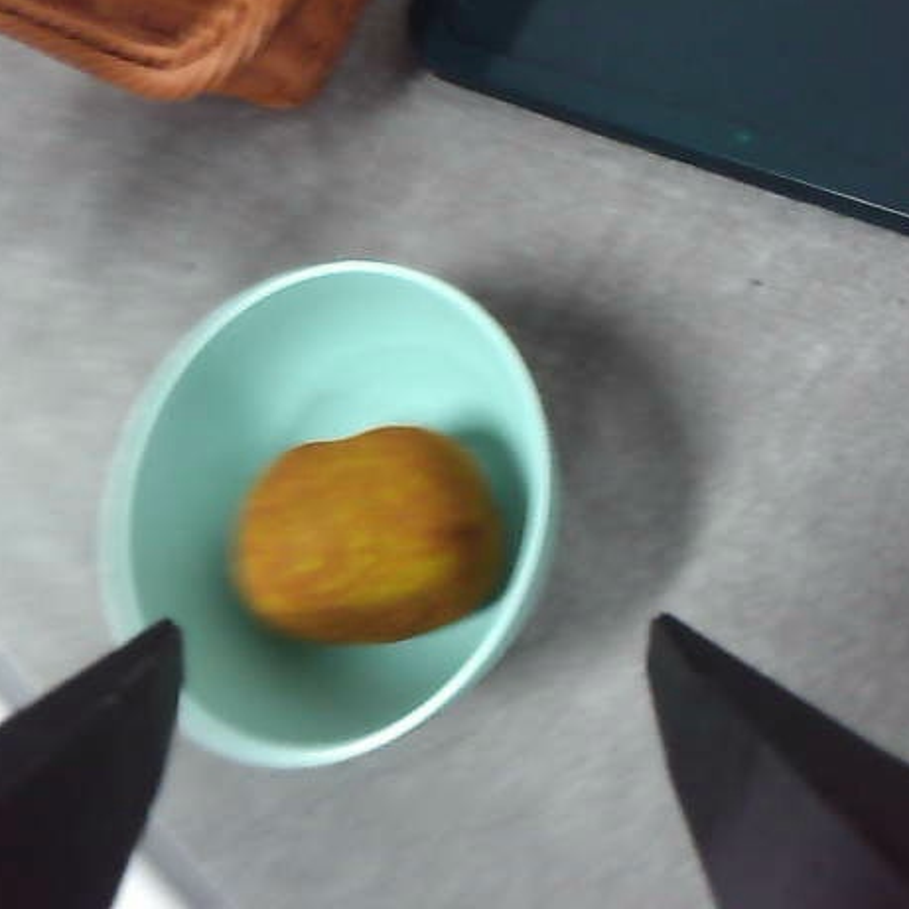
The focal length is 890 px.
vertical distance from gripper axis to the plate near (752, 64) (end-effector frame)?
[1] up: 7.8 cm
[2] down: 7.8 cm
1

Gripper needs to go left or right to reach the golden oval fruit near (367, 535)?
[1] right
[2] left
2

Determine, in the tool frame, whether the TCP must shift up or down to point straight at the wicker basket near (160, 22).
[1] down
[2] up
2

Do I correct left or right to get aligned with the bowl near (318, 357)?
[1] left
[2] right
1

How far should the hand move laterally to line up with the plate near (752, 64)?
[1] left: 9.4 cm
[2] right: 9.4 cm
2

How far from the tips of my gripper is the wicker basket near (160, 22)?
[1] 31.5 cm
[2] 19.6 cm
1

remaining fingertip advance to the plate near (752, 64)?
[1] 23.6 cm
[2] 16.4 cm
2

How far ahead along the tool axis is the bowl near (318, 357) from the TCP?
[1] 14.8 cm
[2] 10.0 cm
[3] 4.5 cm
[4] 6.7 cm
1

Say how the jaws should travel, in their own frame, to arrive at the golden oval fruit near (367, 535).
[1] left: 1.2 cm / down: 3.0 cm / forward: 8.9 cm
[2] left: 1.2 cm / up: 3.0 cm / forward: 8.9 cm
1

